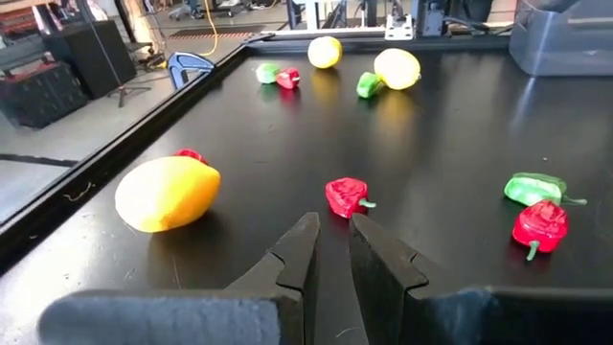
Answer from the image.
Question: Check the photo: how much farther is point [413, 43] than the red pepper at [348, 195]?
Answer: 31.0 cm

Question: What is the depth value of point [309, 133]?
Answer: 36.4 cm

Question: Please verify whether the lens is less than 450 cm from point [115, 122].
Answer: yes

Question: Estimate how far point [140, 38] lies from the red pepper at [348, 195] in the physical scene.
Answer: 431.4 cm

Question: the camera and point [345, 272] more than 10 cm apart?
Answer: yes

Question: How far is point [345, 272] away from point [115, 122]?
Answer: 277.7 cm

